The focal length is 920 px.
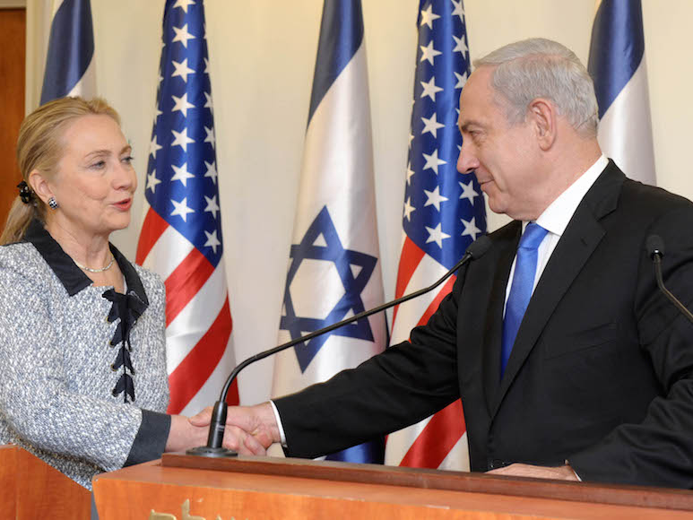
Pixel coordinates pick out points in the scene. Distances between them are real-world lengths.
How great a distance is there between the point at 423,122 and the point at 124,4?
64.1 inches

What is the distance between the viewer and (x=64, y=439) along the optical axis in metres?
2.06

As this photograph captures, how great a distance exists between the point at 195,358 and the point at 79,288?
1.24 m

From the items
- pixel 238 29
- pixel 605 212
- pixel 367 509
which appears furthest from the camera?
pixel 238 29

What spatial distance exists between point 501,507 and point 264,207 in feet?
9.42

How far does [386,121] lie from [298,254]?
2.44ft

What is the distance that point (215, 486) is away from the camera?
1314 mm

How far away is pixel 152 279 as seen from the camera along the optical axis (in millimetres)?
2639

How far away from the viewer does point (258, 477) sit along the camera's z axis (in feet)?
4.62

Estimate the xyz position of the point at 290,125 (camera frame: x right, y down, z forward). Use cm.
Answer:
(-24, -57, 393)

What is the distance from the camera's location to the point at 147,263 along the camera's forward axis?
11.6 feet

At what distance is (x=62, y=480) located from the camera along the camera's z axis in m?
1.83

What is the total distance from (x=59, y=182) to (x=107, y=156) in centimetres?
14

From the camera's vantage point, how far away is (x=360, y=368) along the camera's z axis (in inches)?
93.1

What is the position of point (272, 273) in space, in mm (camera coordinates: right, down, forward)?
(-320, 56, 3949)

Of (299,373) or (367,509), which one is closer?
(367,509)

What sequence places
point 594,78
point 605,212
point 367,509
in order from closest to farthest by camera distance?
point 367,509, point 605,212, point 594,78

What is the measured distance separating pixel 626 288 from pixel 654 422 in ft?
1.14

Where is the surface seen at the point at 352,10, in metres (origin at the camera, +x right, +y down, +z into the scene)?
(0.02, -0.94, 3.46)

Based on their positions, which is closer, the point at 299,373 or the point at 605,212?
the point at 605,212

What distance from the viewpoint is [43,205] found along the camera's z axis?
2488mm

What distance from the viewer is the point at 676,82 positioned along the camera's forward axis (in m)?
3.49

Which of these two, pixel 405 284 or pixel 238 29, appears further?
pixel 238 29
